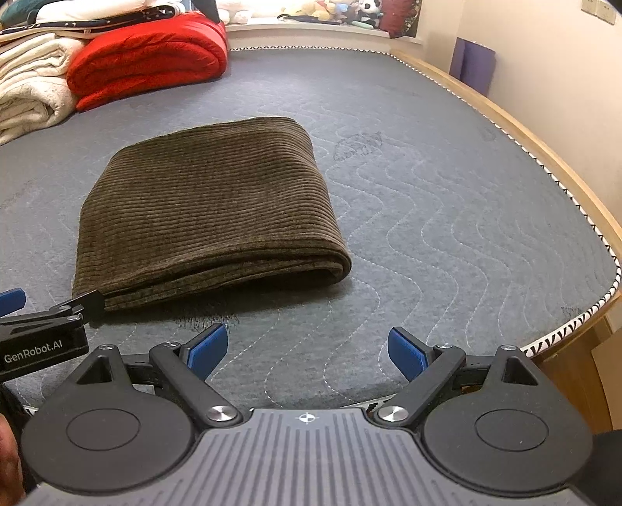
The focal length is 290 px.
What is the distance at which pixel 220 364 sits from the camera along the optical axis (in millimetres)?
243

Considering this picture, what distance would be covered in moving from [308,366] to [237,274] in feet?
0.335

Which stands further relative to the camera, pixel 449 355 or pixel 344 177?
pixel 344 177

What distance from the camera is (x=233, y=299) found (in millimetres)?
290

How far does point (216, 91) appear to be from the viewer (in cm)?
75.0

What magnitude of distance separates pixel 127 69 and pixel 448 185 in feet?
3.381

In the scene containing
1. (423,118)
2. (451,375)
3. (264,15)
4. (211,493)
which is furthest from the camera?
(264,15)

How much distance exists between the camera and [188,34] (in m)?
0.673

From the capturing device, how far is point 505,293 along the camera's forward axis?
0.303 meters

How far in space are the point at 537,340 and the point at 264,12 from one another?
1.911 m

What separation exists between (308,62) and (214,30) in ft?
1.342

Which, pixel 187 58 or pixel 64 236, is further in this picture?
pixel 187 58

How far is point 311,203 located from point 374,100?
0.596m

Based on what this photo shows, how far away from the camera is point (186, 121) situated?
1.962ft

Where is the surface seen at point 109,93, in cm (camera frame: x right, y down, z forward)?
(-70.4, -59.9, 74.2)

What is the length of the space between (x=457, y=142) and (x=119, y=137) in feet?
2.660

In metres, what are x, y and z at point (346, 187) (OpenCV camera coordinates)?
(0.061, -0.108, 0.426)

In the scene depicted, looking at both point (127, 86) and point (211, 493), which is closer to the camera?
point (211, 493)

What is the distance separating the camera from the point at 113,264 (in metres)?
0.281

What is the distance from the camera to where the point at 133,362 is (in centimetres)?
8.1

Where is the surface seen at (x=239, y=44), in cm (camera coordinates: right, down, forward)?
(-33.7, -109.0, 116.0)

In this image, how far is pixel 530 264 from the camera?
1.101ft

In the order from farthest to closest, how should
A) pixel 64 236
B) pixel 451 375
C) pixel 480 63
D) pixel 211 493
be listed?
pixel 480 63, pixel 64 236, pixel 451 375, pixel 211 493
